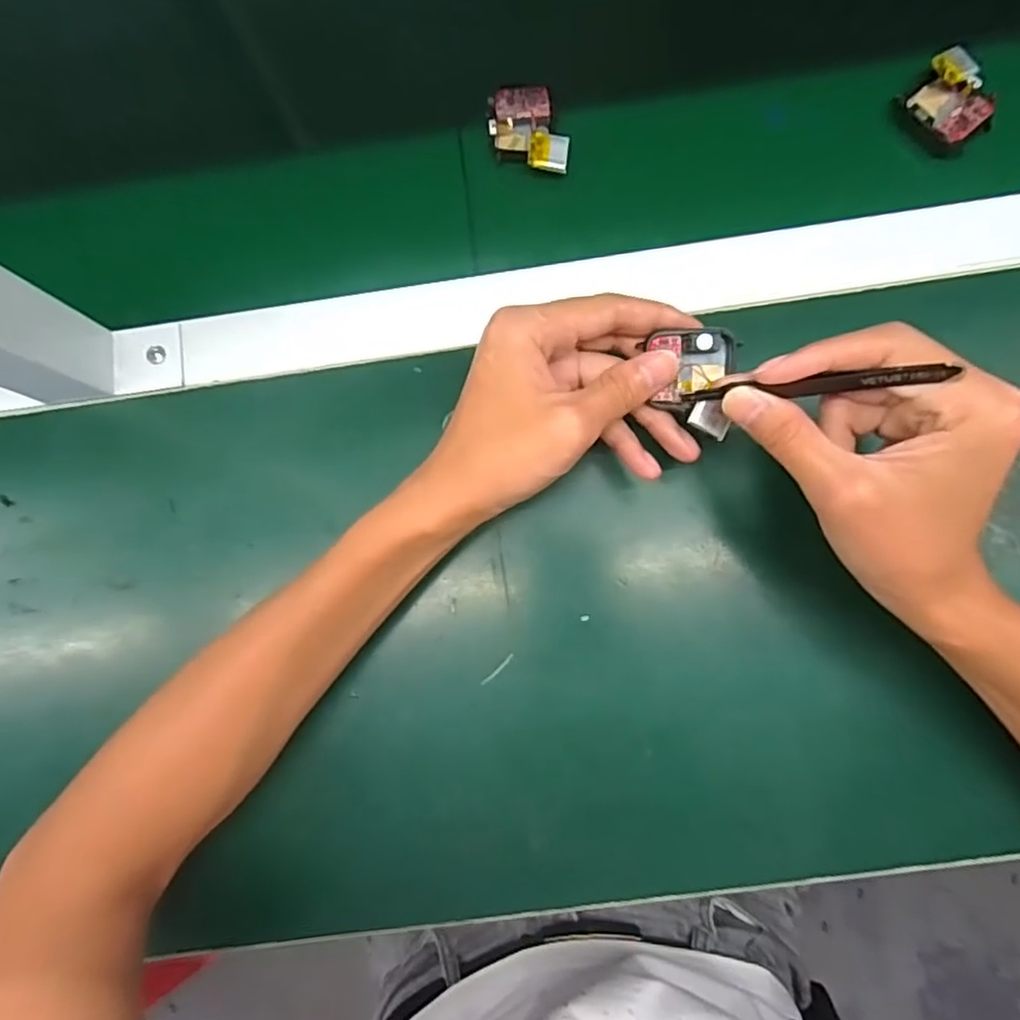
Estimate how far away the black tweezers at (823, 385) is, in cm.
26.0
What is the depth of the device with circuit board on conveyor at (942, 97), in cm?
34.8
